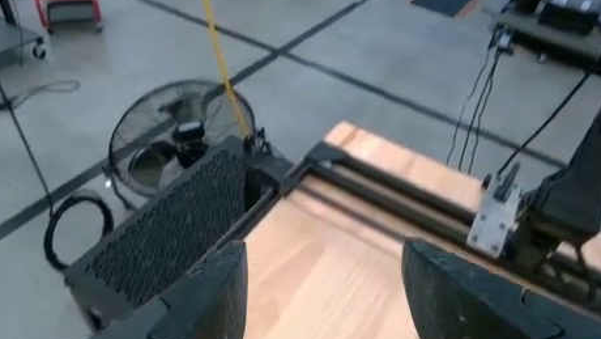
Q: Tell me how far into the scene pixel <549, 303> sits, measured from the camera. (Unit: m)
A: 0.071 m
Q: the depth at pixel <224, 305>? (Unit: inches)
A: 3.1 in
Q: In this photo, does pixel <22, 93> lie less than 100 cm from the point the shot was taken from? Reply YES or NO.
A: NO
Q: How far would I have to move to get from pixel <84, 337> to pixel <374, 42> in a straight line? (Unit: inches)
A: 95.7 in
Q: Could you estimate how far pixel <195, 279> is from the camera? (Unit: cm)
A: 8.0 cm
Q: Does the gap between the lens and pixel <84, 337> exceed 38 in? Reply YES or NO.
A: YES
